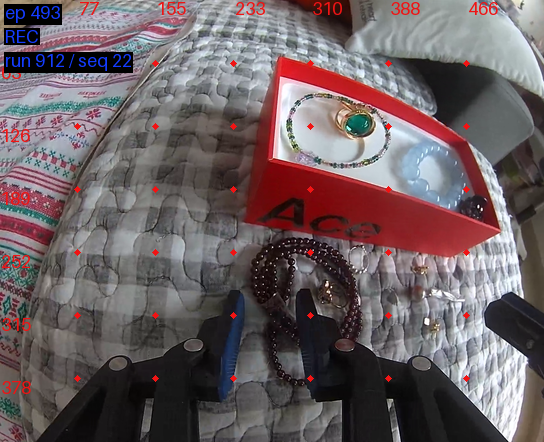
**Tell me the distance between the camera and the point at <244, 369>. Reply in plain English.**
It's 10.6 centimeters away.

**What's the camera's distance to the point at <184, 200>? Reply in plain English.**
Approximately 13.9 centimeters.

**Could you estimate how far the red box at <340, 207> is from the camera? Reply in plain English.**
Roughly 12.1 centimeters from the viewpoint.

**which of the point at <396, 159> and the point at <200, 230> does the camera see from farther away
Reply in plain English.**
I'd go with the point at <396, 159>.

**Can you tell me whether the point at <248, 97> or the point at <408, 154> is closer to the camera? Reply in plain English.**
I'd say the point at <408, 154>.

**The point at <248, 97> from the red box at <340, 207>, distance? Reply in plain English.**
Around 13.1 centimeters, point to point.

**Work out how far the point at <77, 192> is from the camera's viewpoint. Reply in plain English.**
Roughly 13.8 centimeters from the viewpoint.

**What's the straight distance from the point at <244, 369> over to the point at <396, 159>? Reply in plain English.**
Roughly 15.8 centimeters in a straight line.

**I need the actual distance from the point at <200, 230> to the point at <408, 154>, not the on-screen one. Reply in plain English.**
roughly 14.5 centimeters

